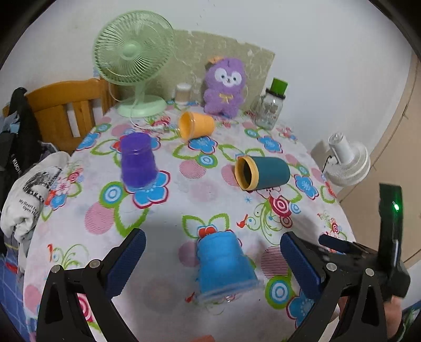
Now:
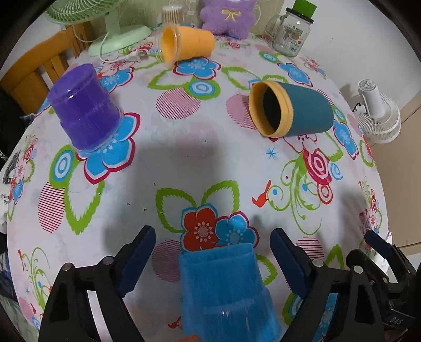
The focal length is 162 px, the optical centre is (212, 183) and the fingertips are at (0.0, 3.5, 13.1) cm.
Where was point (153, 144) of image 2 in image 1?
[180, 192]
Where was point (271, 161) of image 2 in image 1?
[247, 203]
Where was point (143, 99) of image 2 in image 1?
[170, 163]
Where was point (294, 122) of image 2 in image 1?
[260, 182]
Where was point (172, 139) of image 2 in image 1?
[190, 190]
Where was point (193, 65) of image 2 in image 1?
[200, 142]
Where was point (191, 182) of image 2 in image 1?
[202, 213]
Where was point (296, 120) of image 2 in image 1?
[261, 180]
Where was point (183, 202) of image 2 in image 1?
[198, 223]
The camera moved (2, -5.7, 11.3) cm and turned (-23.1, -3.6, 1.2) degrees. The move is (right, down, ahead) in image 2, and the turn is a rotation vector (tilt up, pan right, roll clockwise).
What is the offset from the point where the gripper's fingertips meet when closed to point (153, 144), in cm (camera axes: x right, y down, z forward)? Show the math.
Same point in image 1: (180, 192)
Lens distortion: too large to triangulate
Depth by eye: about 15.3 cm
Right of the camera: about -5.9 cm
Down from the camera: about -3.9 cm
From the fingertips = (right, down, depth) - fingertips = (-5.9, -3.9, 15.3) - (0.0, 3.5, 13.1) = (-5.9, -7.4, 2.2) cm
If I closed now, would that point be between the fingertips? no
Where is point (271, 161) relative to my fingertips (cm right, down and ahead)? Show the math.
Same point in image 1: (247, 203)
Lens distortion: too large to triangulate
Depth by eye: about 16.6 cm
Right of the camera: about 6.4 cm
Down from the camera: about -2.4 cm
From the fingertips = (right, down, depth) - fingertips = (6.4, -2.4, 16.6) - (0.0, 3.5, 13.1) = (6.4, -5.9, 3.5) cm
If I closed now, would that point be between the fingertips? no
